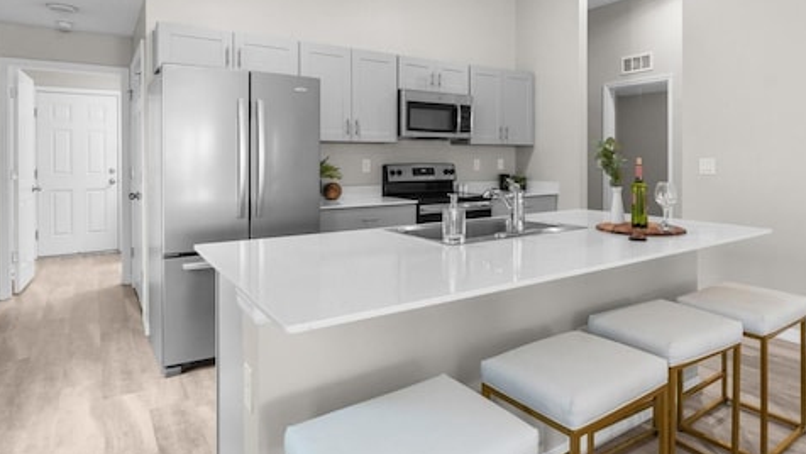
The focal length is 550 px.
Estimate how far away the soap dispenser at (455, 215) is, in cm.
194.7
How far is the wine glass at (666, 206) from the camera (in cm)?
224.0
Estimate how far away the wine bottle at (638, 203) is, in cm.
216.0
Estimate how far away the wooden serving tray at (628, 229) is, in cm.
222.9
